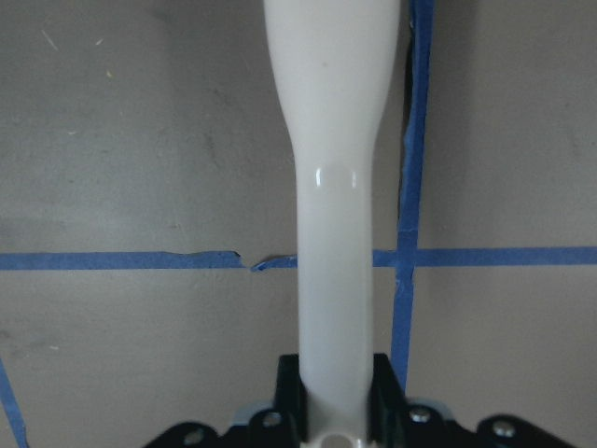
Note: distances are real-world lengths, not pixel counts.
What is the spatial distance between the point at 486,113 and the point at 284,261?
115mm

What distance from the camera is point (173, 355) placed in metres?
0.246

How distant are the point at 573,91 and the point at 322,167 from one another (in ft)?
0.424

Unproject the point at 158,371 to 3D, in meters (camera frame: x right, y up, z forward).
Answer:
(-0.082, -0.085, 0.252)

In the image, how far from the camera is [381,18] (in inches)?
4.67

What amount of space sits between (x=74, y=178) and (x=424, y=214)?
0.554 feet

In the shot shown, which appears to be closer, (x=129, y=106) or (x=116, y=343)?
(x=129, y=106)

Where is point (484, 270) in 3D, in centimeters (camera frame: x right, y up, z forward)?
(9.2, -2.2, 21.6)

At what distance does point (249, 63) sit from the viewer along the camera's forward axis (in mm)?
184

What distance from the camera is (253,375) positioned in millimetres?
249

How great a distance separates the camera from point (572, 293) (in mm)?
219

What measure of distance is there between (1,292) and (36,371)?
0.180 ft

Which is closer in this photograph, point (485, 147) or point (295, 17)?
point (295, 17)

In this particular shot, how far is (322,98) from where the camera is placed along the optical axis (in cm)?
12.0

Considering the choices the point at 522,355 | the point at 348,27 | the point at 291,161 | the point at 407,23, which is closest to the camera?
the point at 348,27

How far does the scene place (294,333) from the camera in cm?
23.7

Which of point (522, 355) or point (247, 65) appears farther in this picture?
point (522, 355)

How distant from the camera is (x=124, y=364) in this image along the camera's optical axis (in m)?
0.251

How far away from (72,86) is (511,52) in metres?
0.188

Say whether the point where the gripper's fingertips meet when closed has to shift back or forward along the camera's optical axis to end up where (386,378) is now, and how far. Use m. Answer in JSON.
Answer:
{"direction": "back", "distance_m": 0.023}

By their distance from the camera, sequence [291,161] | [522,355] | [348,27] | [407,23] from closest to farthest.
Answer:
[348,27], [407,23], [291,161], [522,355]

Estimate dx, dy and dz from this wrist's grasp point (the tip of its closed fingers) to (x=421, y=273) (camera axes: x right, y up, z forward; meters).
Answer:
(0.049, 0.034, 0.058)

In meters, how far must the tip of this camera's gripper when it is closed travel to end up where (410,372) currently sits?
0.100

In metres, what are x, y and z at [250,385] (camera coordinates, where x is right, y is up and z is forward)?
(-0.029, -0.094, 0.253)

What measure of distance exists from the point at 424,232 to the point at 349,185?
0.098 m

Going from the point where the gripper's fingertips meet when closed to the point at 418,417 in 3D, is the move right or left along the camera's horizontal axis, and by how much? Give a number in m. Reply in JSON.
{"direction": "right", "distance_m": 0.018}

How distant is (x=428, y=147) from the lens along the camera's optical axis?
0.634ft
